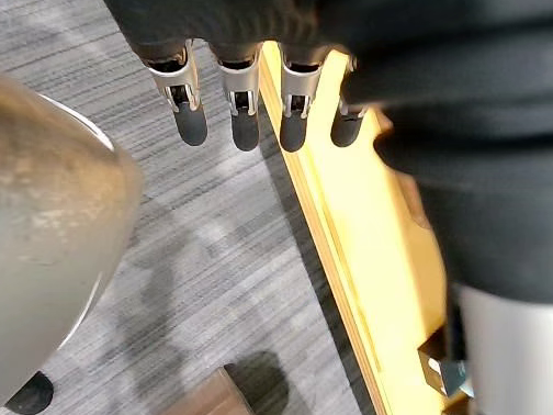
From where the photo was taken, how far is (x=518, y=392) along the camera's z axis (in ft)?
0.220

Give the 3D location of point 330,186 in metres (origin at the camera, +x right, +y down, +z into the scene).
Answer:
(0.080, -0.033, 0.488)

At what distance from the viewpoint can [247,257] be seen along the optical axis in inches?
25.91

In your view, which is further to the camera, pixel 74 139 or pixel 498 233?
pixel 74 139

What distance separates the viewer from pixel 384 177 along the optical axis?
53.7 cm

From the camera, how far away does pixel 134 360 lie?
575mm

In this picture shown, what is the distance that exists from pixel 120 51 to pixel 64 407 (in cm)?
58.0

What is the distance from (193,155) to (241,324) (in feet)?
1.157

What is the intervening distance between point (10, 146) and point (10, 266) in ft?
0.089

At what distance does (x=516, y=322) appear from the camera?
0.065 meters

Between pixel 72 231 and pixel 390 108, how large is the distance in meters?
0.084

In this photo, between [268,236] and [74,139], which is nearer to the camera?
[74,139]

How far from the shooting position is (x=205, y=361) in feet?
2.118

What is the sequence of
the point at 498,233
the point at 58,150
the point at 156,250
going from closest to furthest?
1. the point at 498,233
2. the point at 58,150
3. the point at 156,250

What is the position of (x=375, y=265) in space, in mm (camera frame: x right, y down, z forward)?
(166, 96, 563)

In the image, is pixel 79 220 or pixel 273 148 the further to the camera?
pixel 273 148

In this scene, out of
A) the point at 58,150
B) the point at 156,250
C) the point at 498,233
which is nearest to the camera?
the point at 498,233

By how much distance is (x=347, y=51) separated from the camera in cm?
6.4

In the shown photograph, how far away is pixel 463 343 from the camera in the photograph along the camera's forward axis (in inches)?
2.96

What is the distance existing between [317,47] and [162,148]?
0.499 meters

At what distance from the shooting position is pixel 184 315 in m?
0.610

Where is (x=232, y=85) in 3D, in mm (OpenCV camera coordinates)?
(-18, -50, 131)
